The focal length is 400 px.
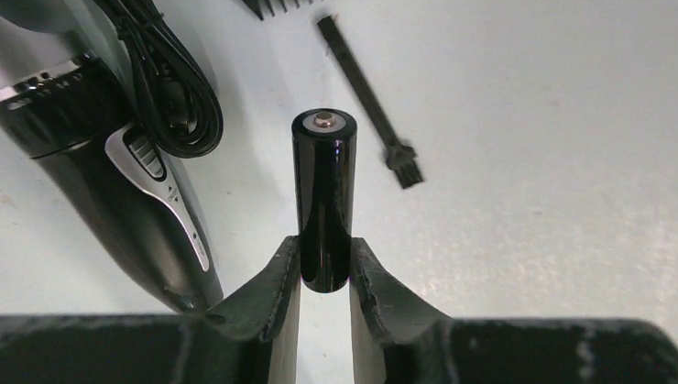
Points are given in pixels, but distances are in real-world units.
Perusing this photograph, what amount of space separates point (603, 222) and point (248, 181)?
172 mm

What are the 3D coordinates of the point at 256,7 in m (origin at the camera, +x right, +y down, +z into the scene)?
(-0.029, -0.065, 0.138)

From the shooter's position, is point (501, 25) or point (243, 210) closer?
point (501, 25)

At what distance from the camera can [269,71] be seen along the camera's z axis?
0.505ft

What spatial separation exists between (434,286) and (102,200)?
0.16 m

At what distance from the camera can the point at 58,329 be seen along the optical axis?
3.3cm

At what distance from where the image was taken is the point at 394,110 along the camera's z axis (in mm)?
163

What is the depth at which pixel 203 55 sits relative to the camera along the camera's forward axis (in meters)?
0.15

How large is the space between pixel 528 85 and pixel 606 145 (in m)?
0.05

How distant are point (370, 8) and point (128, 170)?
106mm

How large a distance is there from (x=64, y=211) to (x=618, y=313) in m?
0.30

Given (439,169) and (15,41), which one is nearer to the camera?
(15,41)

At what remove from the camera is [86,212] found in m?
0.15

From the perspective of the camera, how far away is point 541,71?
154 mm

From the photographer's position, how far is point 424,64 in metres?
0.15

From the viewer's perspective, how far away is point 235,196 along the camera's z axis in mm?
185

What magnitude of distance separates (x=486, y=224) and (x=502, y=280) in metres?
0.04

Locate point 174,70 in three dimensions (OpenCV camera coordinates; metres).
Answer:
(-0.059, -0.044, 0.141)

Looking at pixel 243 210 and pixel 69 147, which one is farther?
pixel 243 210

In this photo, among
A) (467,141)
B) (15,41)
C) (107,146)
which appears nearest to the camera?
(15,41)

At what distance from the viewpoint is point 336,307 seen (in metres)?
0.23

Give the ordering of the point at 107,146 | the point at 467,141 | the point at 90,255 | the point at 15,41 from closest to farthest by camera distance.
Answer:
the point at 15,41
the point at 107,146
the point at 467,141
the point at 90,255

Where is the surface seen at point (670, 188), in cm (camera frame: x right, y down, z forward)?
(15.2, -0.2, 18.2)
